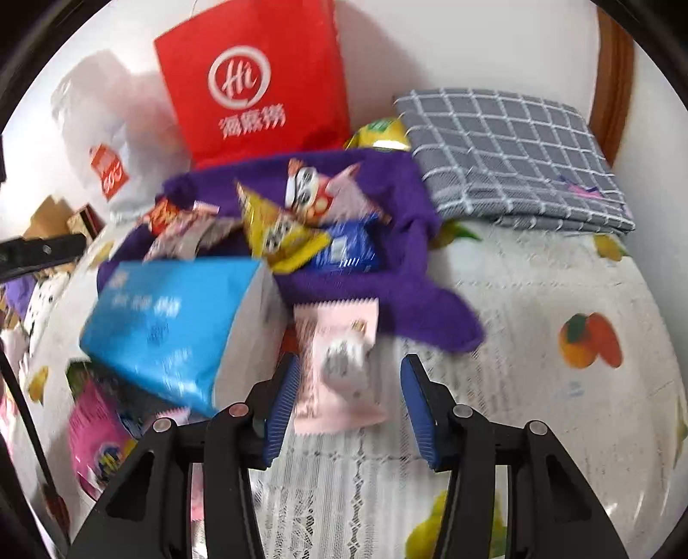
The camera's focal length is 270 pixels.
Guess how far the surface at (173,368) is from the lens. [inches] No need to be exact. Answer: 4 in
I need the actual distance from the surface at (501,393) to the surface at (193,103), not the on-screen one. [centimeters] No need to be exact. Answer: 44 cm
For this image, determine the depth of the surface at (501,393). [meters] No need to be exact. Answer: 0.14 m
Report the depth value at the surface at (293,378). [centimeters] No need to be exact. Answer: 10 cm
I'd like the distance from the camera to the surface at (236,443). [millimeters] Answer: 60 mm
